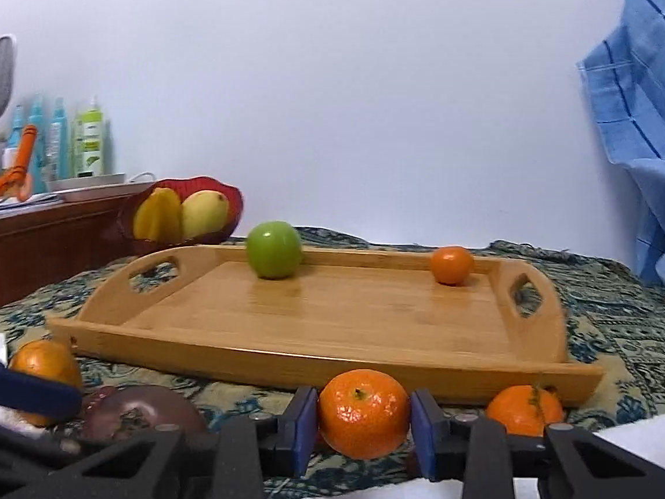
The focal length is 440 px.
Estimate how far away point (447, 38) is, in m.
0.724
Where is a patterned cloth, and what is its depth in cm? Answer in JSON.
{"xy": [659, 340], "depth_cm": 31.5}
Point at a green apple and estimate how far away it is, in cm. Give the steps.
Pixel: (274, 247)
Edges: (274, 221), (274, 279)
Span in pixels = 279 − 221 = 58 px
Physical span ≈ 5.9 cm
Depth = focal length × physical span / span in pixels = 440 × 5.9 / 58 = 44.8 cm
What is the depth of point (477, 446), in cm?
8.5
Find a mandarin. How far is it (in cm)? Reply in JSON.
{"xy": [363, 412], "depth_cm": 13.1}
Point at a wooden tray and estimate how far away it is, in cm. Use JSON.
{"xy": [313, 322], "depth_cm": 32.7}
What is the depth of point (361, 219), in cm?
84.5
